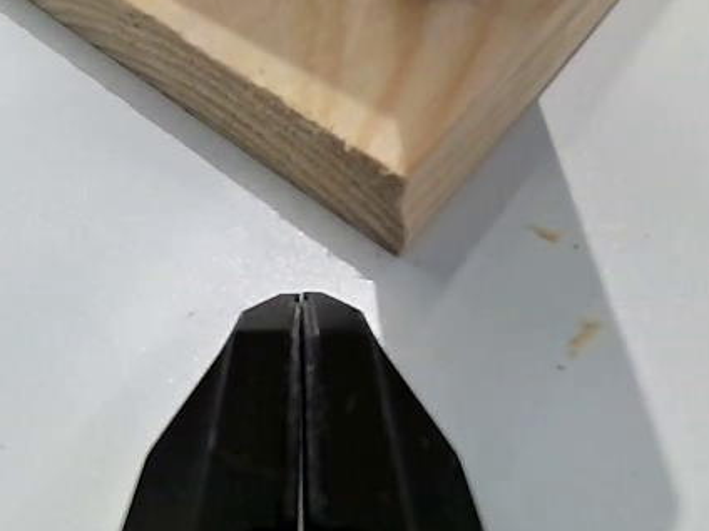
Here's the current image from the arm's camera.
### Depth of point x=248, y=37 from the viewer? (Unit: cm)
10.6cm

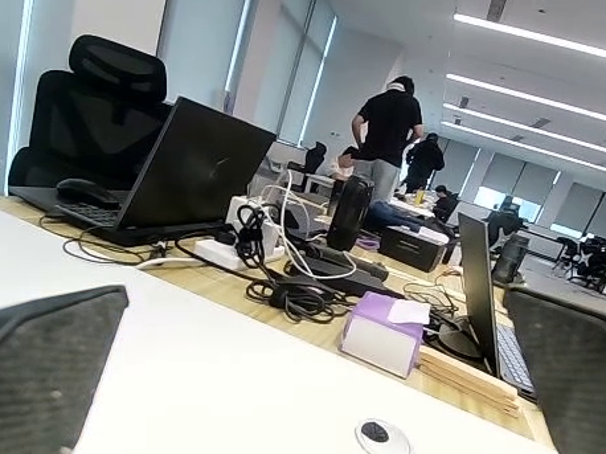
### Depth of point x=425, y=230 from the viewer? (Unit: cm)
142.2cm

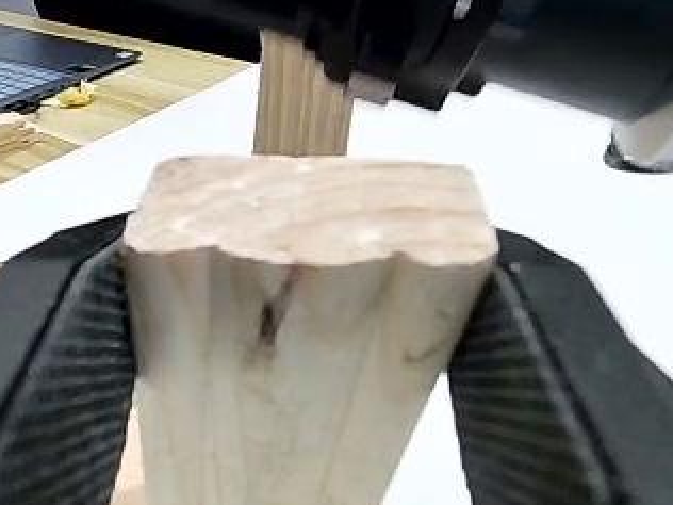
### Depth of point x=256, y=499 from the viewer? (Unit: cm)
10.6cm

